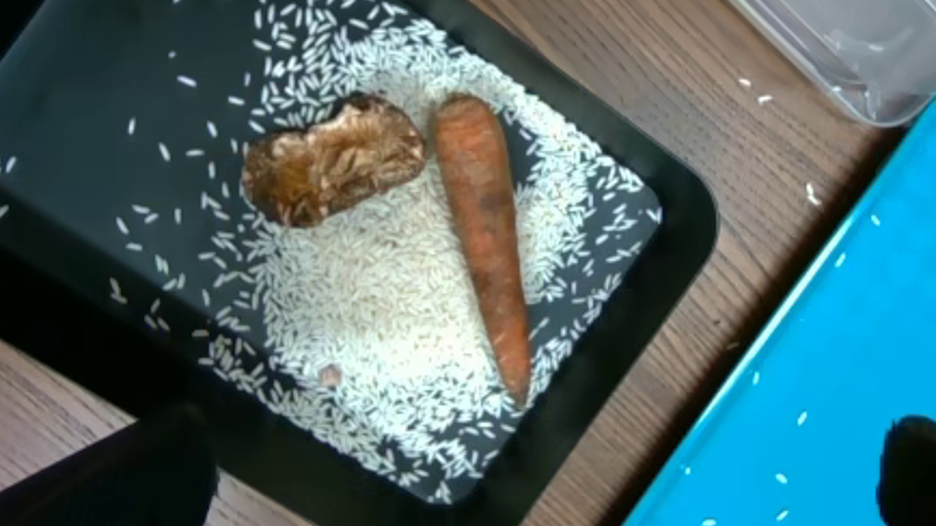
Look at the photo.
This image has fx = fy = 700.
- How far in the gripper's pointing direction does the orange carrot @ column 486, row 246 lie beyond the fingertips in inches? Number only.
= 6.3
- What distance along the pointing axis separates the jaws from the black tray @ column 54, row 46 in inches? Number only.
= 7.4
- Does the orange carrot @ column 486, row 246 appear on the left or right relative to the tool tip?
= left
- Should you shift left or right to be lined up with the black tray @ column 54, row 46?
= left
